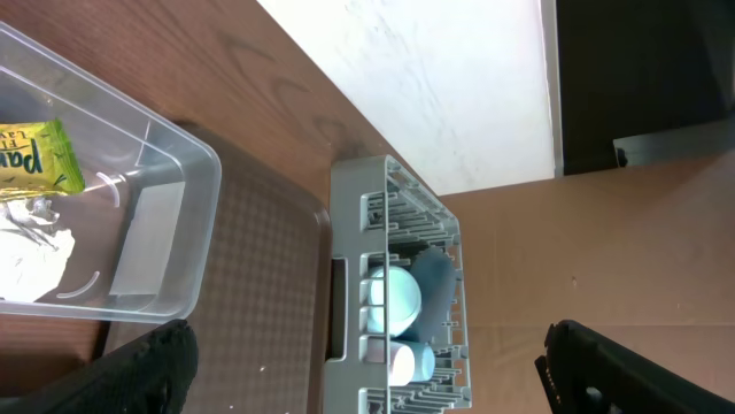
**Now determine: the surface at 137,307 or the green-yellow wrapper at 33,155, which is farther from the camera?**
The surface at 137,307 is deeper.

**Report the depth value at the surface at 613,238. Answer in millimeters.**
952 millimeters from the camera.

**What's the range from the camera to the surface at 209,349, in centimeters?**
About 37.3 centimeters from the camera.

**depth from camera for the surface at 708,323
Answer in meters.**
The depth is 0.822 meters.

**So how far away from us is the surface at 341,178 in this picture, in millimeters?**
It's about 625 millimeters away.

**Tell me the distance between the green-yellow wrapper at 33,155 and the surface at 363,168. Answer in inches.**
About 17.1 inches.

